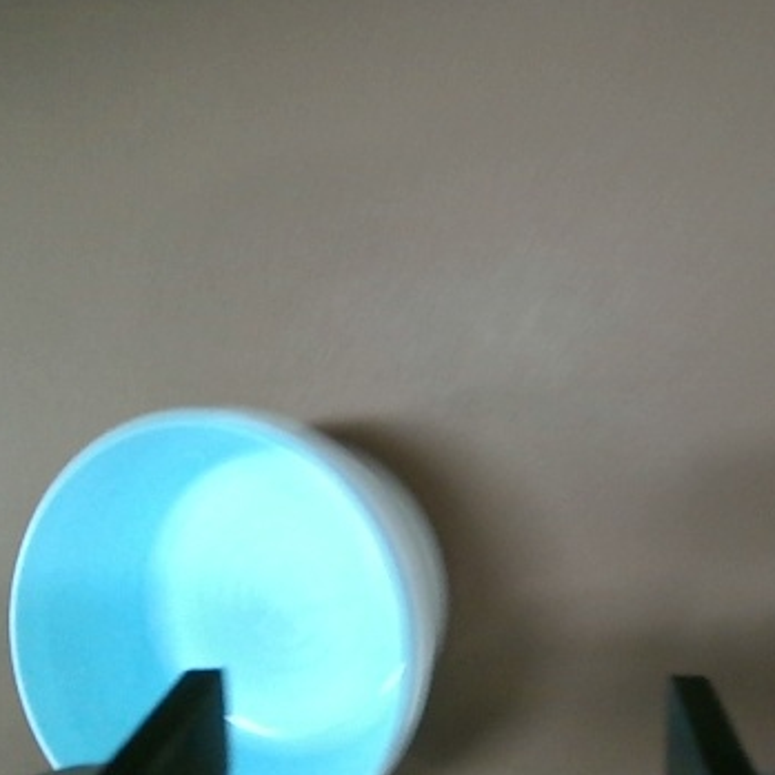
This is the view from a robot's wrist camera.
Input: So is the blue bowl at (227, 540) left of the fingers, or right of them?
Output: Left
Input: please estimate depth for the blue bowl at (227, 540)
Output: 26.9 centimeters
